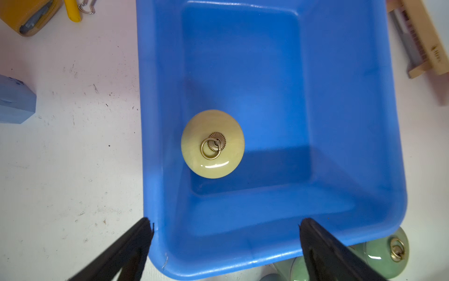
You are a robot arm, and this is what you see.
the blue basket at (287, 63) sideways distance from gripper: 4.9 inches to the right
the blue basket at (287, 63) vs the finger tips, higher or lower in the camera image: higher
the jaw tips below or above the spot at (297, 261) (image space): above
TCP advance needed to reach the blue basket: 10.9 inches
